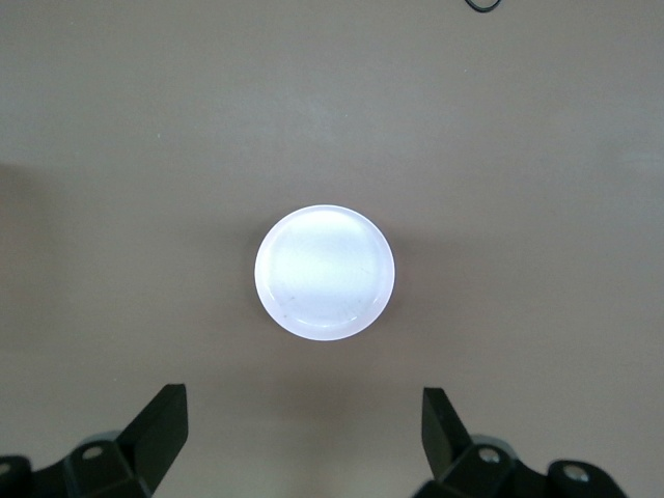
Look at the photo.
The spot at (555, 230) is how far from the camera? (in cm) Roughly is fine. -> That's 55 cm.
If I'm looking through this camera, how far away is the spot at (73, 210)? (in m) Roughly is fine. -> Looks like 0.53 m.
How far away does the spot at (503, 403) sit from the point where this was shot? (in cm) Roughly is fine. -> It's roughly 59 cm from the lens.
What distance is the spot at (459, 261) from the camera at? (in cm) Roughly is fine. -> Close to 55 cm.
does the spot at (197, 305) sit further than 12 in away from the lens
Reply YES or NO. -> YES
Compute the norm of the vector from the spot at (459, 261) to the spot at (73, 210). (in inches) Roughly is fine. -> Around 21 in, point to point.
